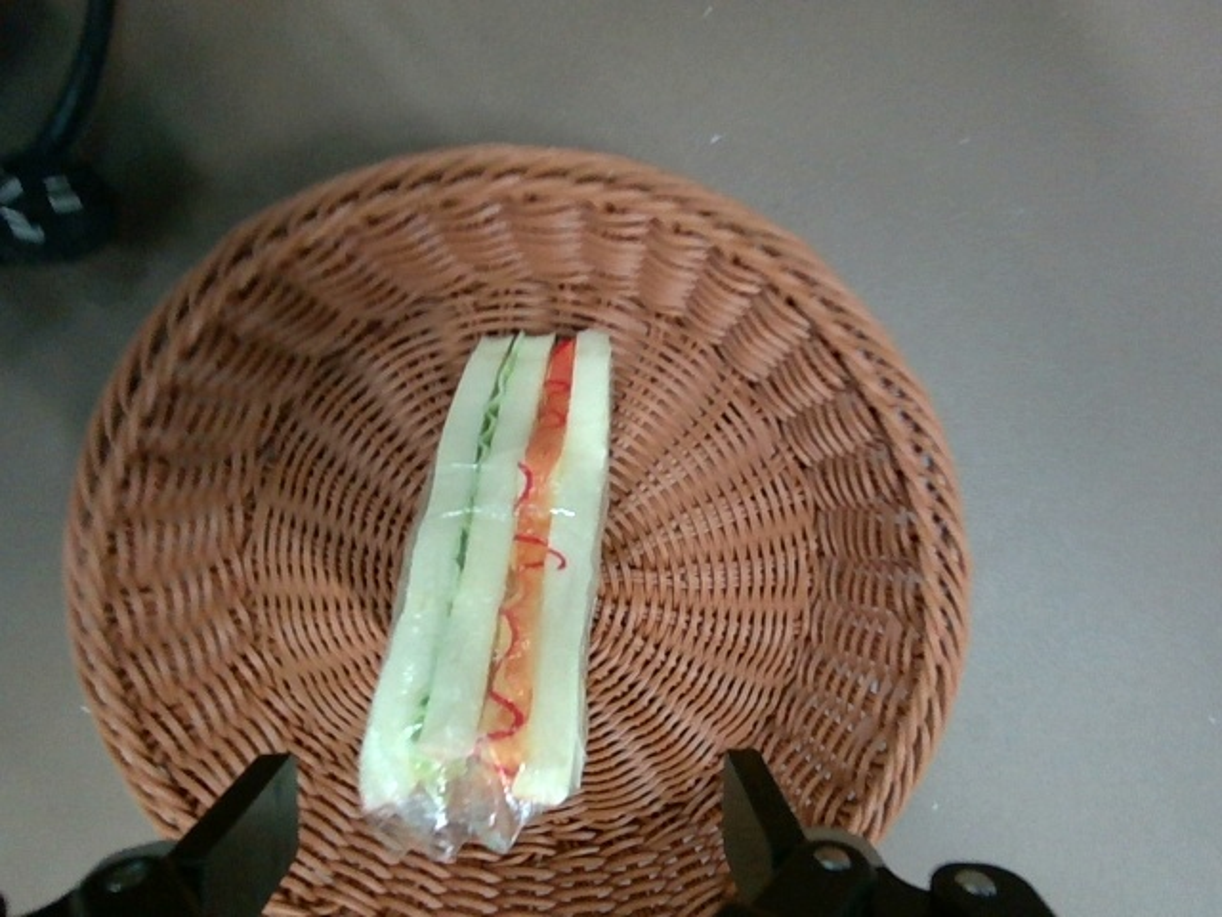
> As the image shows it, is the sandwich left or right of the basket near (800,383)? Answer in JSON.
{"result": "left"}
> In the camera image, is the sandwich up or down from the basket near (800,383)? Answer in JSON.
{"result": "down"}
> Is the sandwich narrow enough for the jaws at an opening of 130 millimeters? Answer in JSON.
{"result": true}
